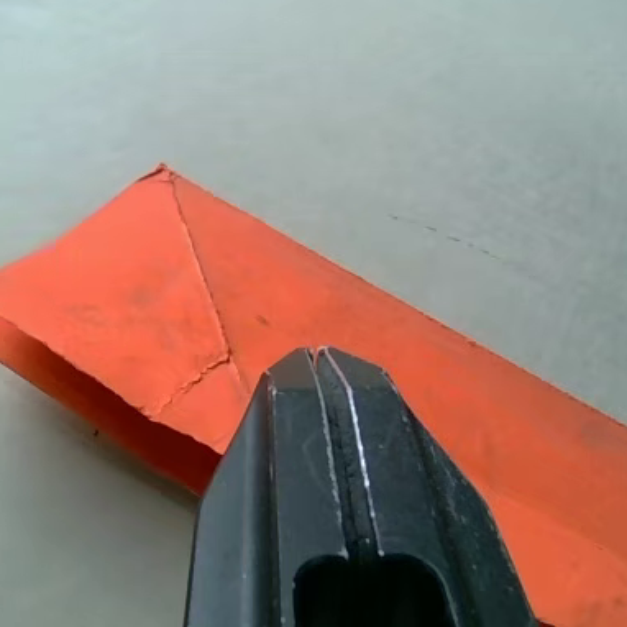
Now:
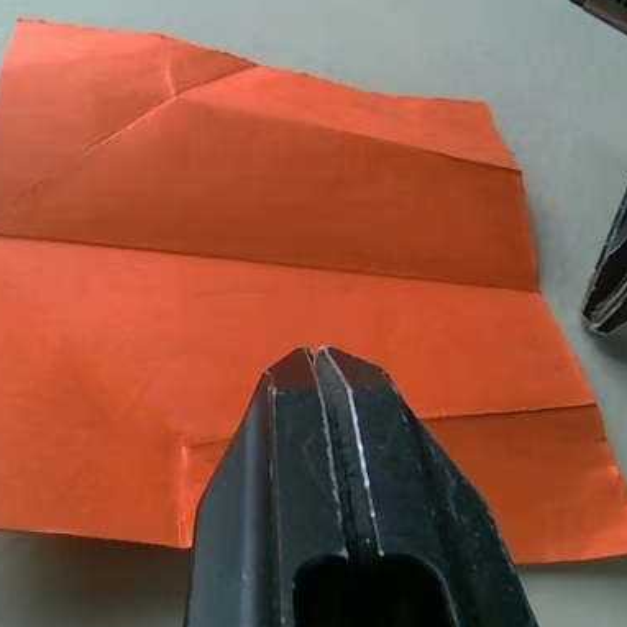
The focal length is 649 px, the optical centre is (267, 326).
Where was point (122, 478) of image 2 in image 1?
hidden
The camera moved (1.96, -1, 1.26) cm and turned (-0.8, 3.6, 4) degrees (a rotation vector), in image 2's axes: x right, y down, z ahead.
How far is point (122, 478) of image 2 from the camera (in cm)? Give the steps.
In image 1: hidden, so can't triangulate
Depth ≈ 9.9 cm
